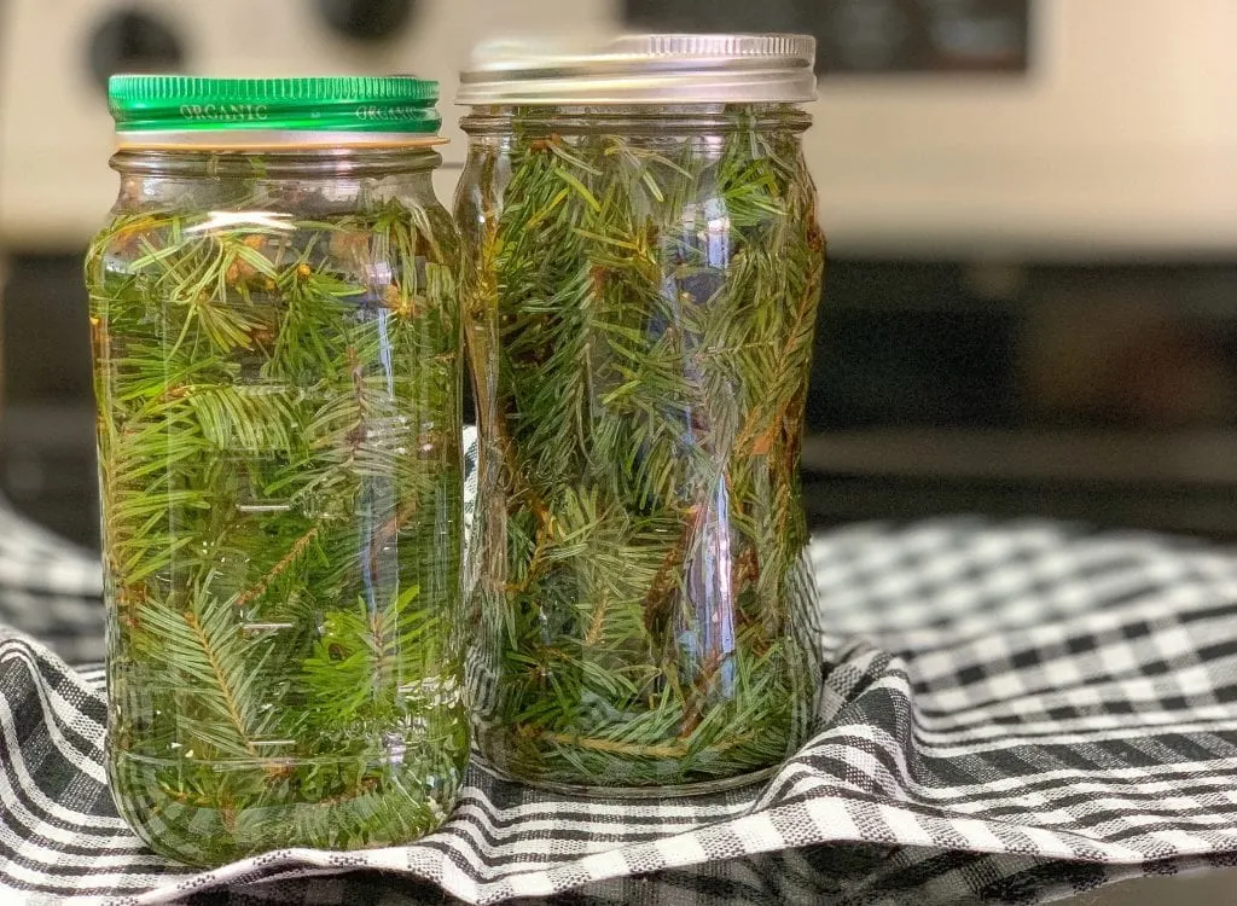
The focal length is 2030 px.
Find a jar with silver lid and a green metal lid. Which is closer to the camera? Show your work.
Jar with silver lid: pixel (640, 406), depth ~ 49.2 cm
Green metal lid: pixel (273, 105), depth ~ 43.3 cm
Depths: 43.3 < 49.2
Answer: green metal lid
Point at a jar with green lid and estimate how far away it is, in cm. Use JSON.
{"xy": [277, 465], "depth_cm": 45.4}
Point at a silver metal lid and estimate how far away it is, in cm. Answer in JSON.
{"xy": [643, 69], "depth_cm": 47.2}
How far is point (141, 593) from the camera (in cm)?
46.4
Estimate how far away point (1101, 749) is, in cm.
55.0
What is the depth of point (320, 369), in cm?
45.2
